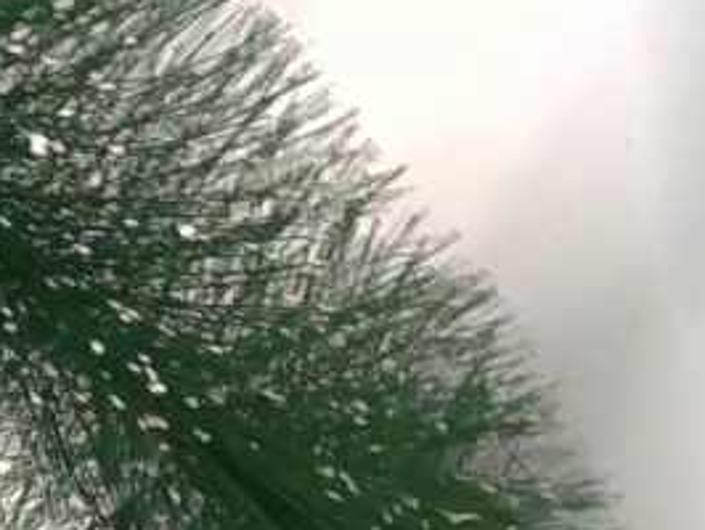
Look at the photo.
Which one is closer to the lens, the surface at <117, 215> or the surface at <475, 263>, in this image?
The surface at <117, 215> sits closer.
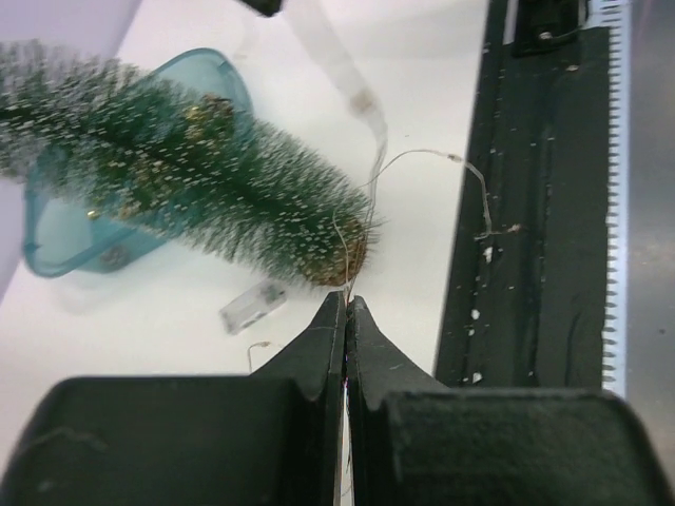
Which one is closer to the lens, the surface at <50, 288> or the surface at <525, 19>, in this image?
The surface at <525, 19> sits closer.
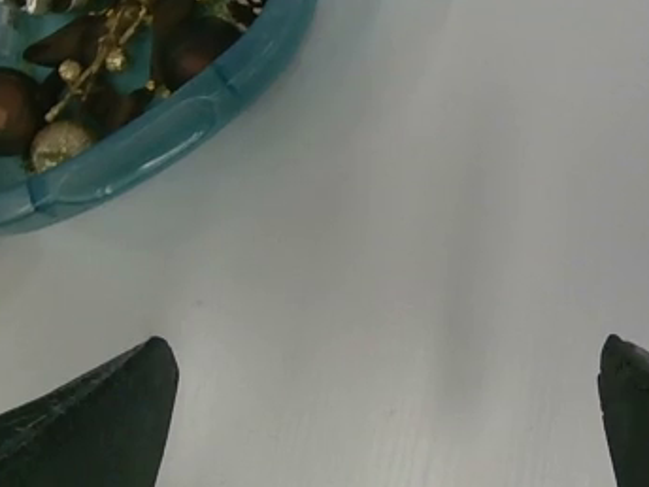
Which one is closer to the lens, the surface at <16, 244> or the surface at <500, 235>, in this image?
The surface at <500, 235> sits closer.
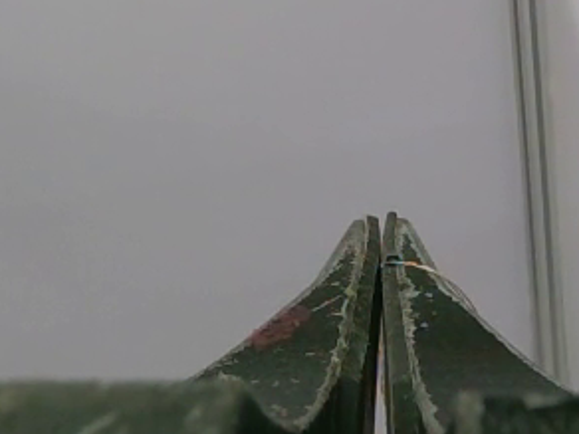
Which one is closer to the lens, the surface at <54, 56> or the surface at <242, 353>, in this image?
The surface at <242, 353> sits closer.
